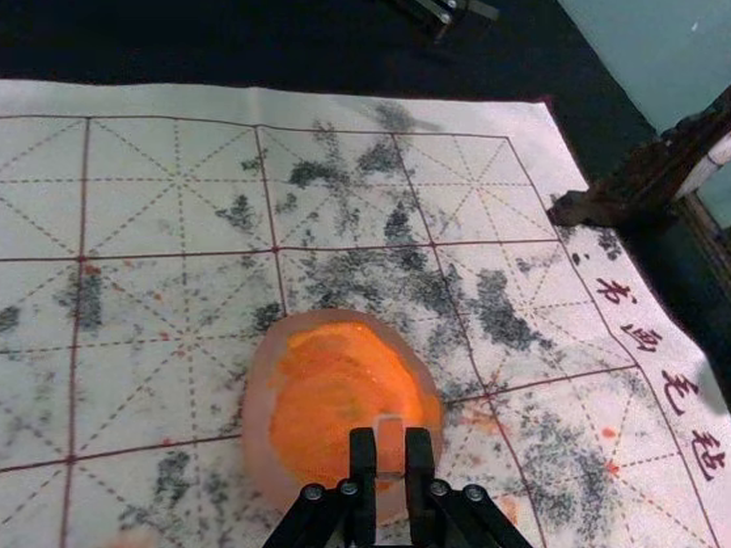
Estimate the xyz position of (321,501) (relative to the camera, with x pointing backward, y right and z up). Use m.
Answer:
(-0.134, -0.011, -0.059)

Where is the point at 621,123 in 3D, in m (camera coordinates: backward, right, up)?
(-0.452, 0.225, 0.132)

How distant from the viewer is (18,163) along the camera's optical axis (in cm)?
27.7

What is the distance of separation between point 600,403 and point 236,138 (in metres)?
0.266

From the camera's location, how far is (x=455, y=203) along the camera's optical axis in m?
0.347

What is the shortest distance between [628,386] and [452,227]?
138 millimetres

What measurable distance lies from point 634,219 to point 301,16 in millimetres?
302

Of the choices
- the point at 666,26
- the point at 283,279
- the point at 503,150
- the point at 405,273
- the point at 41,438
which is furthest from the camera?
the point at 666,26

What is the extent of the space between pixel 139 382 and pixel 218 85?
0.212 meters

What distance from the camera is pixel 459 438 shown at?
0.835 ft

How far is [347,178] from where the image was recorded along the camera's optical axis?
0.334m

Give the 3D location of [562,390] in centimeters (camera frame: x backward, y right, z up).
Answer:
(-28.0, 10.7, -6.3)

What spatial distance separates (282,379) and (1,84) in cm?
24.8

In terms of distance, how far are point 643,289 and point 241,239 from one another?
10.37 inches

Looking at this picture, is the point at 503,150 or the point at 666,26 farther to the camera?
the point at 666,26

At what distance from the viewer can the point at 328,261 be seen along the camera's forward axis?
0.294 m

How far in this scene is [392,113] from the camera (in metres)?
0.382

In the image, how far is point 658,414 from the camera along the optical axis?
0.283 meters

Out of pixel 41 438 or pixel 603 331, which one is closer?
pixel 41 438

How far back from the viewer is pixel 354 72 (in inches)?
15.62

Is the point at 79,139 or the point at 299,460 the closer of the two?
the point at 299,460

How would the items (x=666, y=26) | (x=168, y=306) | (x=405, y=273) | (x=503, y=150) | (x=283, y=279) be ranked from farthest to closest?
(x=666, y=26) → (x=503, y=150) → (x=405, y=273) → (x=283, y=279) → (x=168, y=306)

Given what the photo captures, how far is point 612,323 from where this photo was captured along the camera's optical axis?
32.1cm
